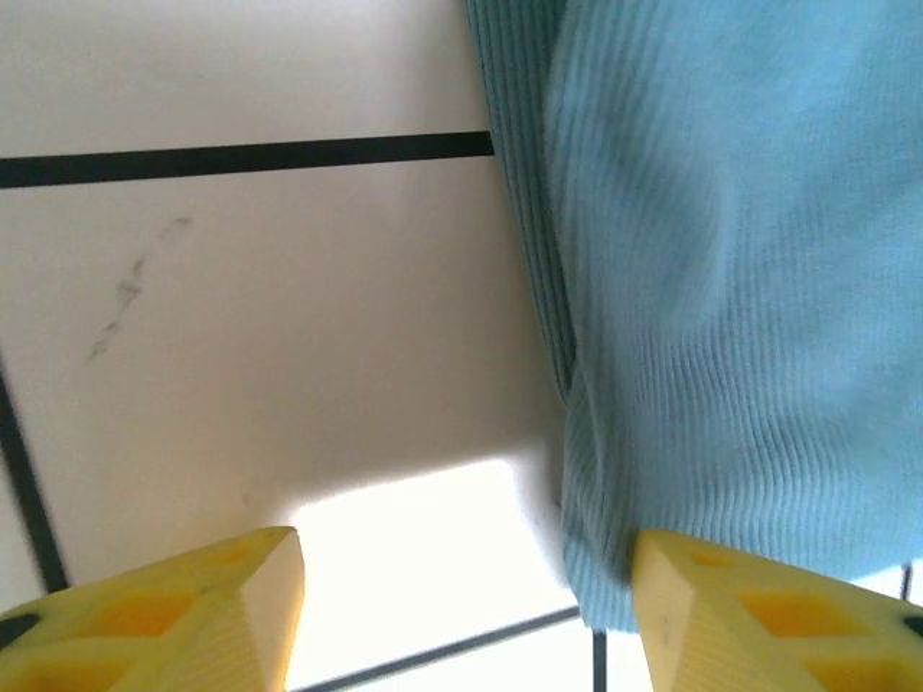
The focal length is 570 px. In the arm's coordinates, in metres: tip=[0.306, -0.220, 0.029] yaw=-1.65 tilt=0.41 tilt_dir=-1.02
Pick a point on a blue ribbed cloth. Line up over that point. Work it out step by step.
Blue ribbed cloth: pixel (713, 157)
Spot straight below the gripper: (436, 508)
Gap right in the picture ≈ 0.050 m
Gap up in the picture ≈ 0.065 m
Picture right, in the arm's axes = (cos(yaw), sin(yaw)) = (cos(-1.65), sin(-1.65)) = (-0.079, -0.997)
Picture up, in the arm's axes = (-sin(yaw), cos(yaw)) = (0.997, -0.079)
Move = gap right × picture right + gap up × picture up = 0.050 × (-0.079, -0.997) + 0.065 × (0.997, -0.079) = (0.061, -0.055) m
Target = tip + move = (0.306, -0.220) + (0.061, -0.055) = (0.367, -0.275) m
Distance to move = √(0.061² + (-0.055)²) = 0.082 m
Lined up to begin with (within 0.02 m)? 0.082 ≥ 0.02, so no
